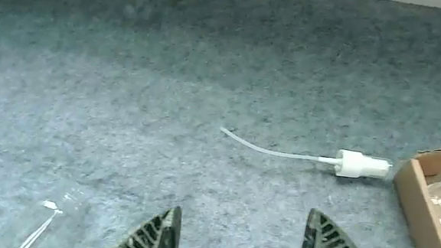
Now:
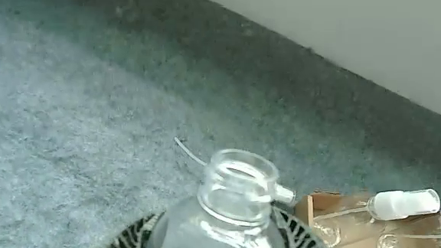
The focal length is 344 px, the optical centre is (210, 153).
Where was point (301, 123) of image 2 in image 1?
[372, 78]
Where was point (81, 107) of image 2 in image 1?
[112, 120]
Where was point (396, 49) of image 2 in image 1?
out of view
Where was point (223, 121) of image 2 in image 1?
[274, 98]
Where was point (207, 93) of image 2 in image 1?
[248, 72]
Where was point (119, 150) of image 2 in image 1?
[162, 157]
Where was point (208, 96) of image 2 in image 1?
[250, 75]
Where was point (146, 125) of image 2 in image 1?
[186, 124]
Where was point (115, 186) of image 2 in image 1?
[166, 199]
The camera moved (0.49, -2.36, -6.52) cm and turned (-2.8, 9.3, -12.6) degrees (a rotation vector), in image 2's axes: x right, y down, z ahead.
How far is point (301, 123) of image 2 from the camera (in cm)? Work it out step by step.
In image 1: (372, 78)
Lens distortion: small
Corrected for the turn = (372, 78) rotated by (2.8, -9.3, 12.6) degrees = (323, 95)
Parallax in y = 95 - 123 = -28 px
Pixels from centre = 95 - 153 = -58 px
Depth = (focal length · move down - pixels from centre · move ahead) / parallax = (344 · (-2.36) - (-58) · (-6.52)) / (-28) = (-811.84 - 378.16) / (-28) = -1190 / (-28) = 42.5 cm
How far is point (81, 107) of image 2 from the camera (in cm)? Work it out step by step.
In image 1: (112, 120)
Lens distortion: small
Corrected for the turn = (112, 120) rotated by (2.8, -9.3, 12.6) degrees = (60, 72)
Parallax in y = 72 - 107 = -35 px
Pixels from centre = 72 - 153 = -81 px
Depth = (focal length · move down - pixels from centre · move ahead) / parallax = (344 · (-2.36) - (-81) · (-6.52)) / (-35) = (-811.84 - 528.12) / (-35) = -1339.96 / (-35) = 38.3 cm
